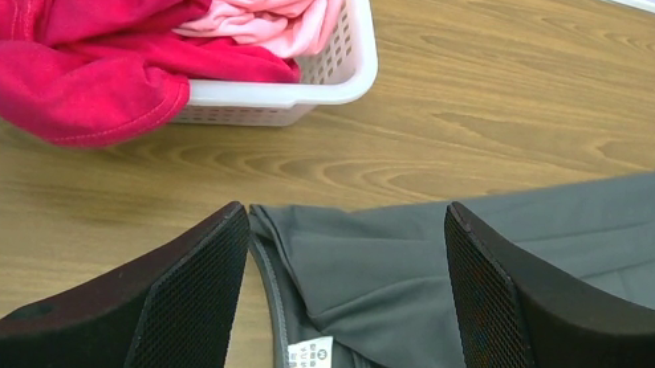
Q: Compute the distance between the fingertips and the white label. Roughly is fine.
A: 24 centimeters
